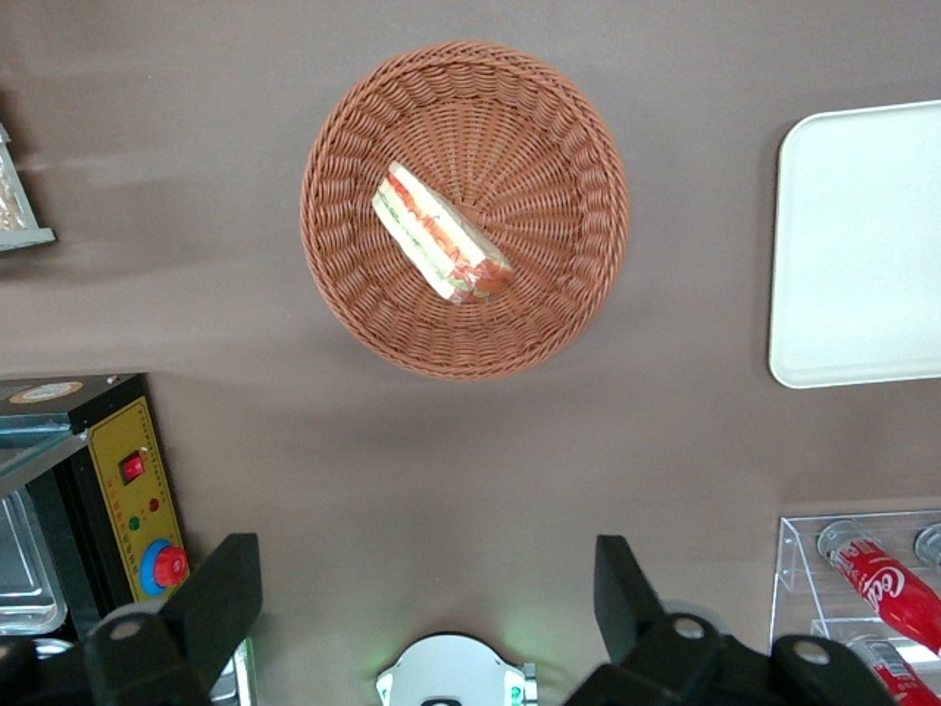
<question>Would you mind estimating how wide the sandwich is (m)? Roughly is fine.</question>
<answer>~0.06m</answer>
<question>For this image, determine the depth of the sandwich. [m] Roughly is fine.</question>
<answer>~0.46m</answer>
